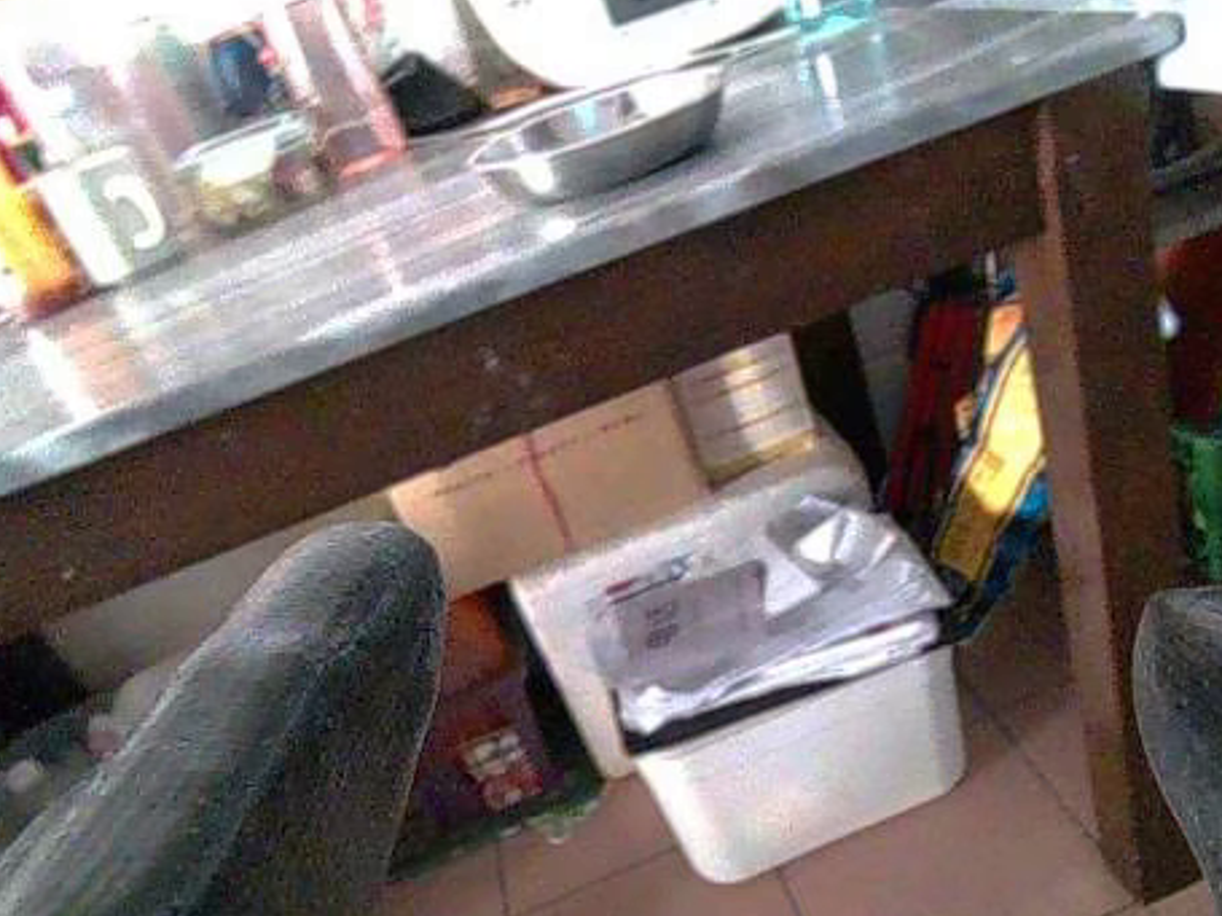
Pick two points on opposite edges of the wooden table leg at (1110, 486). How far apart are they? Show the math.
Physical span: about 7.9 cm
Edges: (1055, 491), (1175, 482)
Apparent span = sqrt((1175 - 1055)^2 + (491 - 482)^2) = 120 px
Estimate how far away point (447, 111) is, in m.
1.022
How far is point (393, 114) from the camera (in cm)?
100.3
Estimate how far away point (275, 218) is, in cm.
87.4
